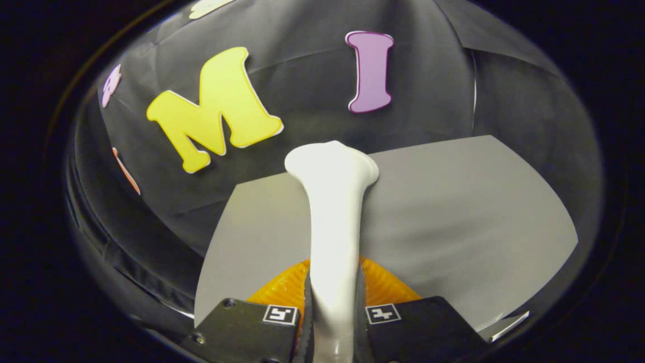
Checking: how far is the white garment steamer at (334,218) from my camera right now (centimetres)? 12.7
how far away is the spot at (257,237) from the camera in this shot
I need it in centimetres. 19.7
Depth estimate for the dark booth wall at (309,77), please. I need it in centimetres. 39.8
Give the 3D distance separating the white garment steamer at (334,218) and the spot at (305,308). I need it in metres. 0.075
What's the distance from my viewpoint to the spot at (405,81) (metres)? 0.428
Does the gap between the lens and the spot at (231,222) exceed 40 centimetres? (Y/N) N.
